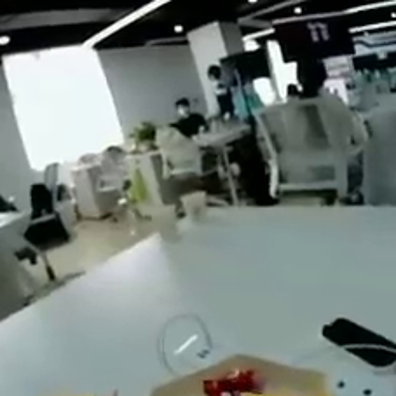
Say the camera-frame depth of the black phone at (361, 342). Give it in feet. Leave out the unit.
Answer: 1.3
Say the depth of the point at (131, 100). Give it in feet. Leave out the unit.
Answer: 19.3
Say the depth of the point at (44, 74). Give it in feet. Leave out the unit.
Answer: 16.3
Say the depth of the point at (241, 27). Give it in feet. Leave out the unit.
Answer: 20.5
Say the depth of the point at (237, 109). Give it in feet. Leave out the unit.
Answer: 13.4
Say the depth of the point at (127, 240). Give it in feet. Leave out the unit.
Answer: 12.3
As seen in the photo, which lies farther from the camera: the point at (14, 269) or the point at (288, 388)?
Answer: point at (14, 269)
